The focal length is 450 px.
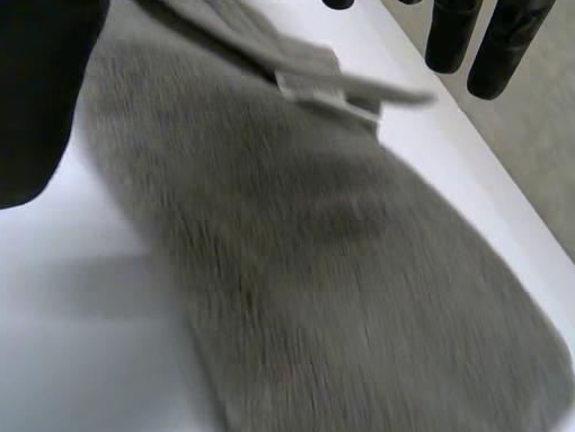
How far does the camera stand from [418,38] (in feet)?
2.552

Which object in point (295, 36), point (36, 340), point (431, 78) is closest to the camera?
point (36, 340)

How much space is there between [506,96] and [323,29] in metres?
0.326

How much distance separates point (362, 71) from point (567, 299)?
35.9 cm

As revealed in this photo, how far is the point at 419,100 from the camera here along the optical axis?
0.548m

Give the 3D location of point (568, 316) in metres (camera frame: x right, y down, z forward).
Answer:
(0.307, 0.110, 0.471)

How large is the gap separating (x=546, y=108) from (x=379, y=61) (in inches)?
10.17

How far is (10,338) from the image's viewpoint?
185mm

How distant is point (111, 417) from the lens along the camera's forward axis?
187 mm

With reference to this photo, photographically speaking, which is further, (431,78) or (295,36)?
(431,78)

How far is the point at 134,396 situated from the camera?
0.195 meters

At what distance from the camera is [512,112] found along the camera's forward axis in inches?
25.76

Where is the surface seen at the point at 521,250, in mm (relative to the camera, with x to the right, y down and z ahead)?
(269, 40, 498)

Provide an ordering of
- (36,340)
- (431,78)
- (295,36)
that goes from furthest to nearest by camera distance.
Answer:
1. (431,78)
2. (295,36)
3. (36,340)

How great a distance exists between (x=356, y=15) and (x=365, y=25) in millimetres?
21

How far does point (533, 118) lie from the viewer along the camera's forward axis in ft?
2.073

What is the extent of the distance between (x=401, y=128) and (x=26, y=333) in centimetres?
41.6

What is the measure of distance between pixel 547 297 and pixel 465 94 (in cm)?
37.9

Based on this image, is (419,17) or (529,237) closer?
(529,237)

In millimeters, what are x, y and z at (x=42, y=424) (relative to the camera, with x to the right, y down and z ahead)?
(-93, 79, 175)

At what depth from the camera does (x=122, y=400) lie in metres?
0.192

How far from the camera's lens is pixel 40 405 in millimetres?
178
